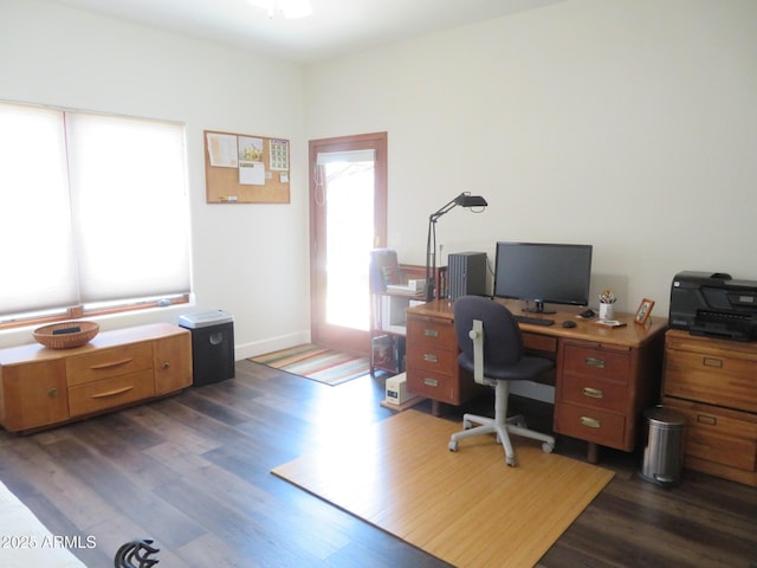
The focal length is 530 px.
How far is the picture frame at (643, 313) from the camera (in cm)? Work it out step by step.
Edge pixels: (649, 298), (639, 324)
Physical size ≈ 15.9 cm
Apparent size = √((649 - 639)² + (324 - 298)²) = 28 px
Depth = focal length · physical size / apparent size = 530 · 15.9 / 28 = 301.0 cm
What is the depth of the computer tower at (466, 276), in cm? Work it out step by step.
Edge pixels: (453, 253), (453, 301)
Physical size ≈ 33.7 cm
Apparent size = 301 - 253 = 48 px
Depth = focal length · physical size / apparent size = 530 · 33.7 / 48 = 372.1 cm
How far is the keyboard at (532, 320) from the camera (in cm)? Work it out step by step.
Edge pixels: (515, 318), (554, 323)
Physical size ≈ 23.5 cm
Apparent size = √((554 - 515)² + (323 - 318)²) = 39 px
Depth = focal length · physical size / apparent size = 530 · 23.5 / 39 = 319.4 cm
